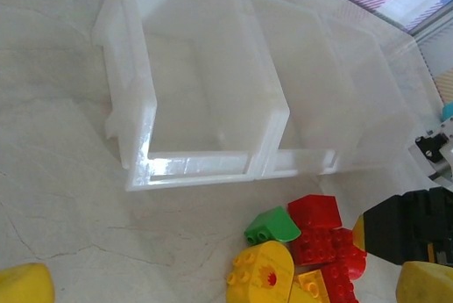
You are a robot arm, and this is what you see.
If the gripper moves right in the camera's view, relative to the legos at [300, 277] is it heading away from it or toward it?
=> toward it
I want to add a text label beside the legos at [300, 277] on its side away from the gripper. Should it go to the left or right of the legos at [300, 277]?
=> right
